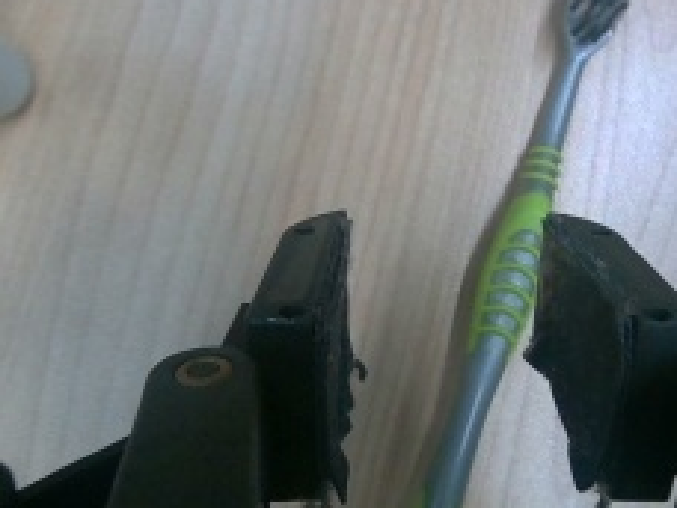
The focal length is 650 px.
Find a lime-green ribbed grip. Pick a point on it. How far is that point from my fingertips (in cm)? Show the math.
Where the fingertips would meet: pixel (444, 284), depth ~ 11.2 cm
Lime-green ribbed grip: pixel (509, 268), depth ~ 13.9 cm
Forward = object depth - fingertip depth = 13.9 - 11.2 = 2.7 cm
Right of the fingertips ~ 1.7 cm
Down from the fingertips ~ -0.2 cm
Distance = sqrt(forward**2 + right**2 + down**2) = sqrt(2.7**2 + 1.7**2 + (-0.2)**2) = 3.2 cm
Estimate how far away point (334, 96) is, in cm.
15.5
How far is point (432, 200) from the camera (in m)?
0.152
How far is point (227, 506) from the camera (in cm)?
5.4
